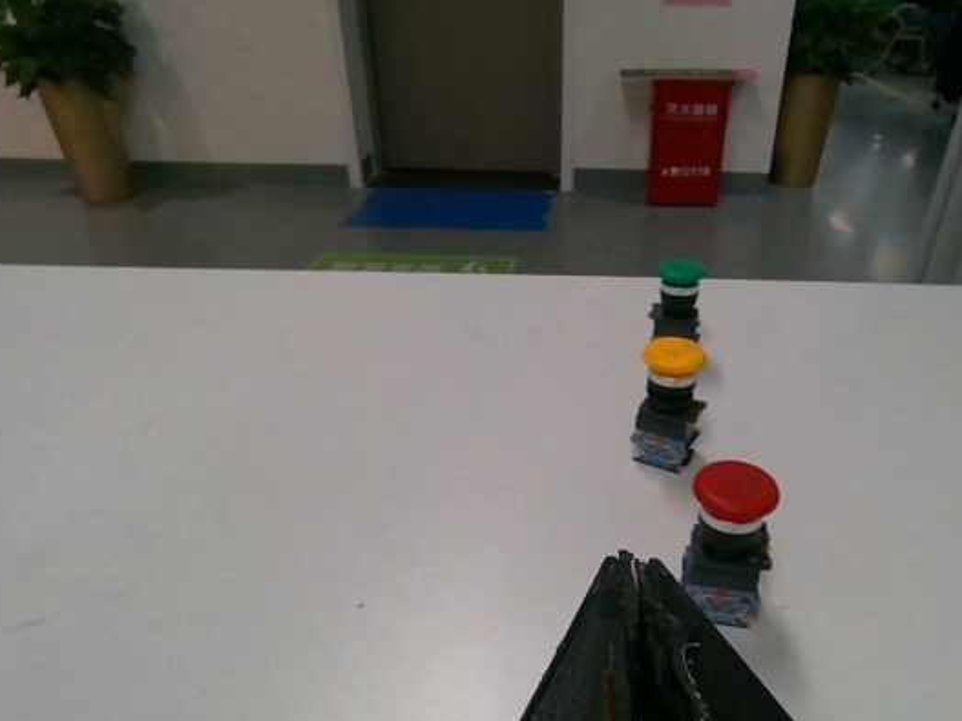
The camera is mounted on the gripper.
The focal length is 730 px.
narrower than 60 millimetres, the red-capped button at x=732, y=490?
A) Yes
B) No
A
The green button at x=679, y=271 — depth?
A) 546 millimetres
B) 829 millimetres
A
